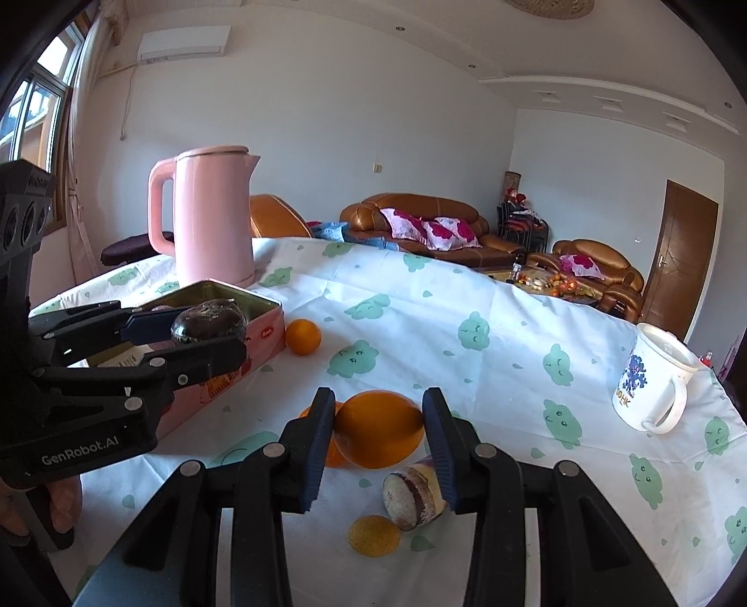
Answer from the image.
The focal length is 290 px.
Operator: Does a tool sliding straight from the large orange at (x=377, y=424) to the tall pink kettle move toward the image's left edge?
Robot: yes
Operator: If the photo were rotated 90 degrees clockwise, which would be further left: the tall pink kettle or the large orange at (x=377, y=424)?
Robot: the large orange
Operator: Seen from the camera, in which direction would pushing the large orange at (x=377, y=424) sideways never bring it nearer to the tall pink kettle: left or right?
Robot: right
Operator: Is `depth(the large orange at (x=377, y=424)) - depth(the tall pink kettle)` negative or positive?
Robot: negative
Operator: If a ripple spread out evenly in all directions from the camera, which object would it pass second, the large orange at (x=377, y=424) or the small orange at (x=302, y=334)?
Robot: the small orange
